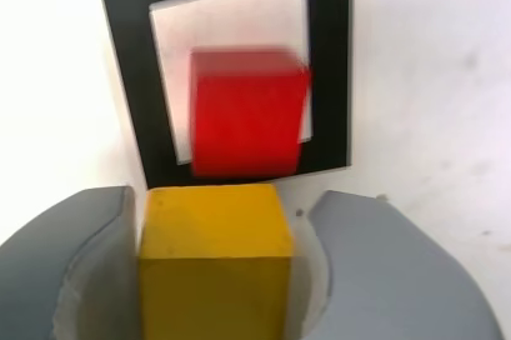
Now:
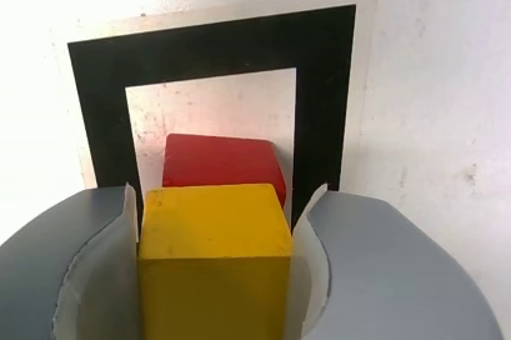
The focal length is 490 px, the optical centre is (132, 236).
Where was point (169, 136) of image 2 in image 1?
[191, 51]
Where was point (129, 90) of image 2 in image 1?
[153, 6]
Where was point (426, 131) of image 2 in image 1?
[427, 18]
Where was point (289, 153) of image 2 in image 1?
[303, 54]
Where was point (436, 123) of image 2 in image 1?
[436, 8]
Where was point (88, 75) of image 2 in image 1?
out of view
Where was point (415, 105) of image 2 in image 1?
out of view
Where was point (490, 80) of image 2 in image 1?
out of view
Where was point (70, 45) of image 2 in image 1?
out of view
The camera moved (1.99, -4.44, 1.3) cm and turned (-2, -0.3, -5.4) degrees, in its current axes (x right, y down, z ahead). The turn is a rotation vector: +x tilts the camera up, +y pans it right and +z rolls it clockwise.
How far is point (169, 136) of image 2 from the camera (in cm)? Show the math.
Same point in image 1: (191, 51)
Lens distortion: small
With the camera's turn undone = (191, 51) rotated by (2, 0.3, 5.4) degrees = (213, 38)
Disparity in y = 38 − 136 = -98 px
Pixels from centre = 38 − 236 = -198 px
Depth = (focal length × move down − pixels from centre × move ahead) / disparity = (490 × (-4.44) − (-198) × 1.3) / (-98) = (-2175.6 − (-257.4)) / (-98) = -1918.2 / (-98) = 19.6 cm
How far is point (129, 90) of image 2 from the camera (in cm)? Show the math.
Same point in image 1: (153, 6)
Lens distortion: small
With the camera's turn undone = (153, 6) rotated by (2, 0.3, 5.4) degrees = (179, -12)
Disparity in y = -12 − 90 = -102 px
Pixels from centre = -12 − 236 = -248 px
Depth = (focal length × move down − pixels from centre × move ahead) / disparity = (490 × (-4.44) − (-248) × 1.3) / (-102) = (-2175.6 − (-322.4)) / (-102) = -1853.2 / (-102) = 18.2 cm
